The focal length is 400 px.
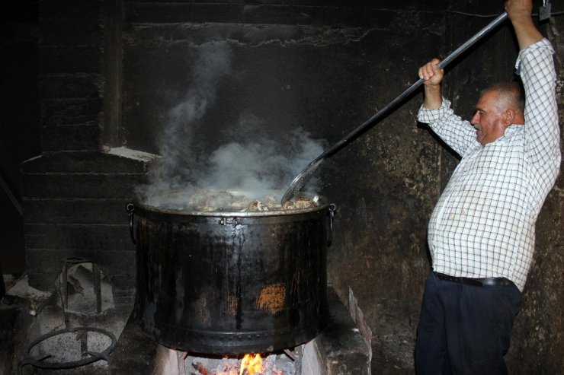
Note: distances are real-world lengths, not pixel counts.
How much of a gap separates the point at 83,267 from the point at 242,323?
2.21 m

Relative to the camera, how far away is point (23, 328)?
3506mm

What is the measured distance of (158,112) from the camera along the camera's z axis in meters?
3.99

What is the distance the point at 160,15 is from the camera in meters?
3.89

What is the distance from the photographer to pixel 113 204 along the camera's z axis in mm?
3697

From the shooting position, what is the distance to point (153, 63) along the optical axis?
3.94 meters

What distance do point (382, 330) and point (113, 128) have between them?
3.50 m

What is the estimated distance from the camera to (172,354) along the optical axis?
3.15 m

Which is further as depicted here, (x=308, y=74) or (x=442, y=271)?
(x=308, y=74)

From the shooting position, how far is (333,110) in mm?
4047

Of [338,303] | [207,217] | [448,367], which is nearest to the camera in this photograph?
[207,217]

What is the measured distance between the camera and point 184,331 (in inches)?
103

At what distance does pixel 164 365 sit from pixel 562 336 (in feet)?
9.23

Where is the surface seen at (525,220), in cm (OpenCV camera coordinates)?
(151, 20, 246)

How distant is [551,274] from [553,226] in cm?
35

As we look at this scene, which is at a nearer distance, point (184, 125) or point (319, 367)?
point (319, 367)

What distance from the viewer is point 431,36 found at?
13.3 feet

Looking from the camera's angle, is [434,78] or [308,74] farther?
[308,74]

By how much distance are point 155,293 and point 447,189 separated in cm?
216

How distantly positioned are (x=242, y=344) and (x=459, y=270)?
58.5 inches

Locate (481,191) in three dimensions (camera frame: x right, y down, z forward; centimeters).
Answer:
(128, 2, 254)

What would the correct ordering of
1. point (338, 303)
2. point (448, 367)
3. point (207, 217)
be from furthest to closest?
point (338, 303), point (448, 367), point (207, 217)

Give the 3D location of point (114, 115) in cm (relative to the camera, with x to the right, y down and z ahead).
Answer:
(-162, -70, 385)
